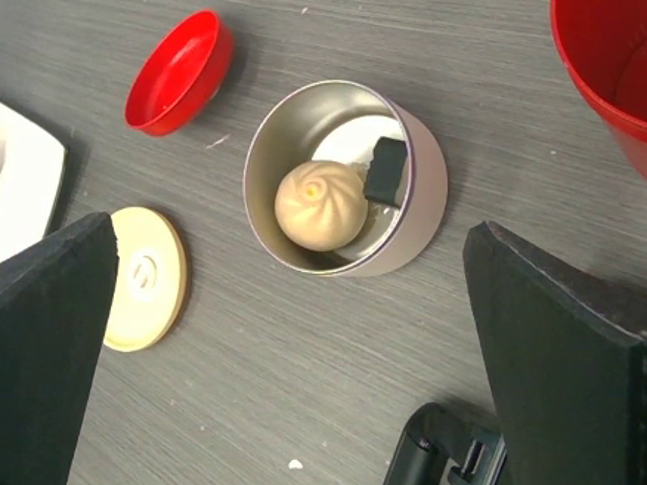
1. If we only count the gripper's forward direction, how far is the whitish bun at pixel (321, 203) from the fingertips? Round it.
I'd say 15 centimetres.
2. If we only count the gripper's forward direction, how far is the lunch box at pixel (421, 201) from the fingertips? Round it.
I'd say 13 centimetres.
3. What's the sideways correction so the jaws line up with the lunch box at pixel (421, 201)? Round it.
Just about 7 centimetres right.
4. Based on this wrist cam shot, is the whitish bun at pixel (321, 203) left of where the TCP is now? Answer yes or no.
No
